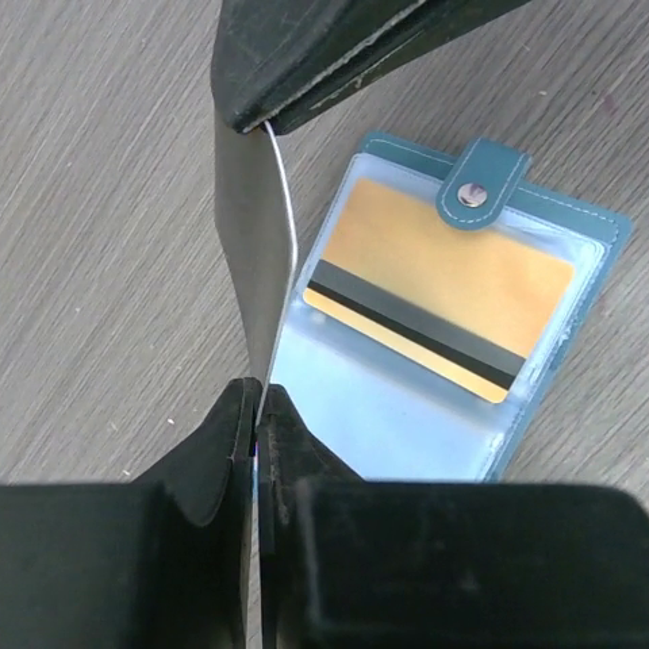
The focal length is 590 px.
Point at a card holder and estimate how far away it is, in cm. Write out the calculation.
Position in the image: (456, 269)
Endpoints: (313, 246), (553, 374)
Apparent size = sqrt((553 - 313)**2 + (374 - 246)**2) = 272 px
Actual size ~ 10.1 cm
Depth = focal length * actual size / apparent size = 590 * 10.1 / 272 = 21.9 cm
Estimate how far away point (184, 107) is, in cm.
28.2
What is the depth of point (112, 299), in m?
0.288
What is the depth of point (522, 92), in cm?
22.1
